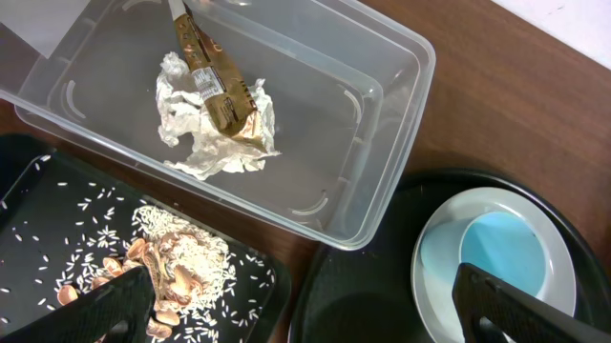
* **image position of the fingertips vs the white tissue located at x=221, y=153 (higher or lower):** lower
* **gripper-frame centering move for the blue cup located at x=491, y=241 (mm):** 173 right and 112 down
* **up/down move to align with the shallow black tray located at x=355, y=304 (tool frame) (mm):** 182 down
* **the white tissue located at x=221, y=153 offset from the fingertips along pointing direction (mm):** 173
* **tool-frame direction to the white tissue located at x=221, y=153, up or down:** down
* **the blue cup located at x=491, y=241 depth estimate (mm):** 287
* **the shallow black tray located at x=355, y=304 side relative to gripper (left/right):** right
